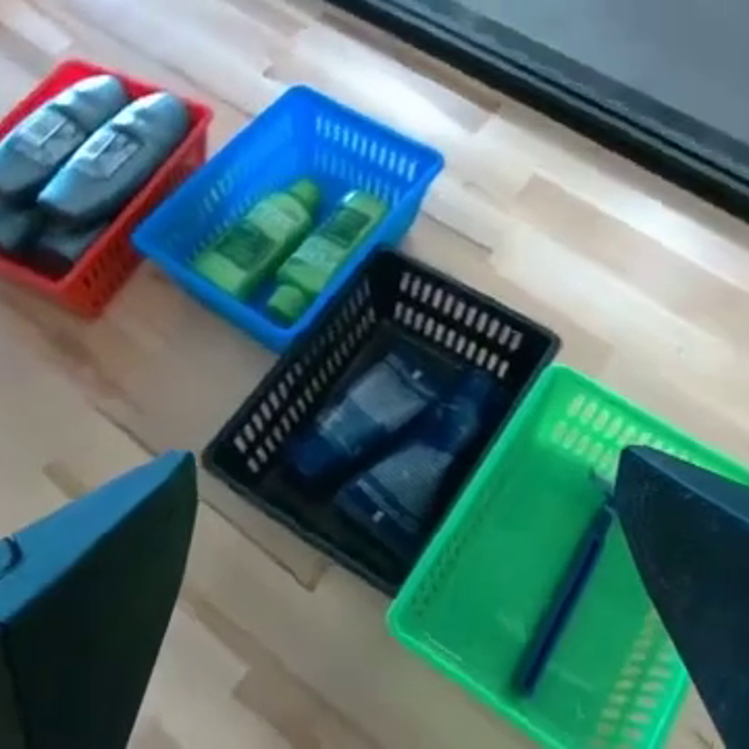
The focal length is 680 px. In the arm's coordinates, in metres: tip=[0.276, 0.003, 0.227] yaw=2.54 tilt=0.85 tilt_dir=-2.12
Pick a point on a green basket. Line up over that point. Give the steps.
Green basket: pixel (604, 704)
Spot straight below the gripper: (411, 636)
Offset right in the image: about 0.089 m
Offset up in the image: about -0.024 m
Image right, in the arm's axes = (cos(yaw), sin(yaw)) = (cos(2.54), sin(2.54)) = (-0.824, 0.566)
Image up, in the arm's axes = (-sin(yaw), cos(yaw)) = (-0.566, -0.824)
Move = offset right * image right + offset up * image up = 0.089 * (-0.824, 0.566) + (-0.024) * (-0.566, -0.824) = (-0.060, 0.070) m
Target = tip + move = (0.276, 0.003) + (-0.060, 0.070) = (0.216, 0.073) m
Distance to move = sqrt((-0.060)^2 + 0.070^2) = 0.092 m
Lined up already (within 0.02 m)? 0.092 >= 0.02, so no
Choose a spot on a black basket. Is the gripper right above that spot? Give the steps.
Black basket: pixel (406, 308)
Spot straight below the gripper: (411, 636)
Offset right in the image: about 0.003 m
Offset up in the image: about 0.181 m
Image right, in the arm's axes = (cos(yaw), sin(yaw)) = (cos(2.54), sin(2.54)) = (-0.824, 0.566)
Image up, in the arm's axes = (-sin(yaw), cos(yaw)) = (-0.566, -0.824)
Move = offset right * image right + offset up * image up = 0.003 * (-0.824, 0.566) + 0.181 * (-0.566, -0.824) = (-0.105, -0.147) m
Target = tip + move = (0.276, 0.003) + (-0.105, -0.147) = (0.171, -0.144) m
Distance to move = sqrt((-0.105)^2 + (-0.147)^2) = 0.181 m
Lined up (within 0.02 m)? 0.181 >= 0.02, so no
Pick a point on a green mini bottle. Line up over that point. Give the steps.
Green mini bottle: pixel (248, 250)
Spot straight below the gripper: (411, 636)
Offset right in the image: about -0.089 m
Offset up in the image: about 0.215 m
Image right, in the arm's axes = (cos(yaw), sin(yaw)) = (cos(2.54), sin(2.54)) = (-0.824, 0.566)
Image up, in the arm's axes = (-sin(yaw), cos(yaw)) = (-0.566, -0.824)
Move = offset right * image right + offset up * image up = -0.089 * (-0.824, 0.566) + 0.215 * (-0.566, -0.824) = (-0.048, -0.228) m
Target = tip + move = (0.276, 0.003) + (-0.048, -0.228) = (0.228, -0.225) m
Distance to move = sqrt((-0.048)^2 + (-0.228)^2) = 0.233 m
Lined up already (within 0.02 m)? 0.233 >= 0.02, so no
